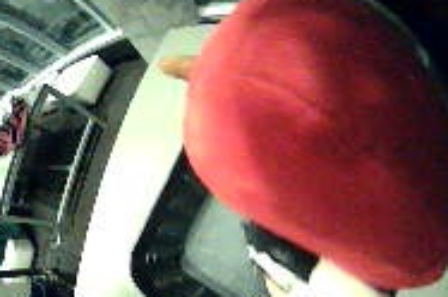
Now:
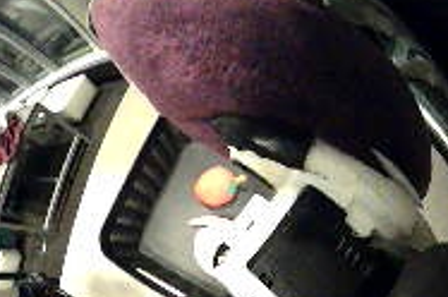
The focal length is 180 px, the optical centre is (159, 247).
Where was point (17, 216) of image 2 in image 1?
[28, 206]
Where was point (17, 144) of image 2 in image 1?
[24, 131]
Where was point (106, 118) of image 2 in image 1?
[124, 100]
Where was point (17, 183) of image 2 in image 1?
[27, 172]
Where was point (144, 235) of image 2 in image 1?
[187, 250]
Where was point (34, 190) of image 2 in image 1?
[46, 178]
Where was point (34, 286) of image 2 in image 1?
[48, 283]
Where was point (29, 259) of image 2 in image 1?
[42, 253]
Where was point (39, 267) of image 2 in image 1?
[53, 262]
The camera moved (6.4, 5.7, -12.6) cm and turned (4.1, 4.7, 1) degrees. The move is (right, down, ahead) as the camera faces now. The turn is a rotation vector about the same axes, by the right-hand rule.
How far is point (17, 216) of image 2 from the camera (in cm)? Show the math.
Same point in image 1: (28, 206)
Lens distortion: too large to triangulate
Estimated depth ≈ 181.8 cm
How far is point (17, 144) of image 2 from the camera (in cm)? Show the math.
Same point in image 1: (24, 131)
Lens distortion: too large to triangulate
Estimated depth ≈ 91.6 cm
